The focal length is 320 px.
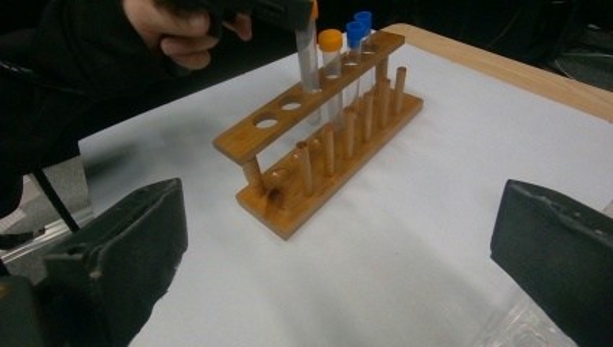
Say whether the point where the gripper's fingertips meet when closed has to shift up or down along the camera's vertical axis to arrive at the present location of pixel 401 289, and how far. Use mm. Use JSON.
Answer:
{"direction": "down", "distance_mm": 81}

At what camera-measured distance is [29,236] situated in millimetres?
1194

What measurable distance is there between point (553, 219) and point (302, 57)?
0.224 m

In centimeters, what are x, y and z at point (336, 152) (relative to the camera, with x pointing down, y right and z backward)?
(-2.1, 3.1, -32.6)

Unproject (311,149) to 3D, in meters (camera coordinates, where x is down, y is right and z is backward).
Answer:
(-0.025, 0.006, -0.335)

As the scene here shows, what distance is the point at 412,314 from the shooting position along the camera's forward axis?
0.221 metres

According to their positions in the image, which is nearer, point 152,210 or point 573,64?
point 152,210

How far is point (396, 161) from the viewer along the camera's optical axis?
1.081ft

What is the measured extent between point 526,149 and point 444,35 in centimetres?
133.9

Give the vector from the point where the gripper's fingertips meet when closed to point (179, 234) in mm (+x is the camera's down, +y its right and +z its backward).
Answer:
(10, -42, 30)

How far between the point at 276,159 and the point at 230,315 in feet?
0.562

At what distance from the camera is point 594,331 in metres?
0.062

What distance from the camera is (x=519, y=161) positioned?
310 mm

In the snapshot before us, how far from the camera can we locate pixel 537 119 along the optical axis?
1.148 ft

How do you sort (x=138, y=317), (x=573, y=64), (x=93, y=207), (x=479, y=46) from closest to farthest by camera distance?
(x=138, y=317) < (x=93, y=207) < (x=479, y=46) < (x=573, y=64)

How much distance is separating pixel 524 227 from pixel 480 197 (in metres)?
0.234

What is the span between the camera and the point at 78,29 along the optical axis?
24.4 cm

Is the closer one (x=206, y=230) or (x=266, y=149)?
(x=206, y=230)

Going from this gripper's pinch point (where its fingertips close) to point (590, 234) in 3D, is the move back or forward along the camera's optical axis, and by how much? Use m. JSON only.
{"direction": "back", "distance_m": 0.051}

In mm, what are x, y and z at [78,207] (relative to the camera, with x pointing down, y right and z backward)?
(140, -922, -1266)

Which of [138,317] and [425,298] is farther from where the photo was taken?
[425,298]

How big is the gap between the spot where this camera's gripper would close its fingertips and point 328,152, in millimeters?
170

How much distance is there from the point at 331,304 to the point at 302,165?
4.35 inches

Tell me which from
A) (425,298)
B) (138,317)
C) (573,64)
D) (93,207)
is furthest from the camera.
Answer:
(573,64)

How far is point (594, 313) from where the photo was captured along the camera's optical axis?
0.061 meters

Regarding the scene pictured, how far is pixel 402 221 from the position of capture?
10.89 inches

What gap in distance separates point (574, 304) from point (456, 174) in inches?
10.24
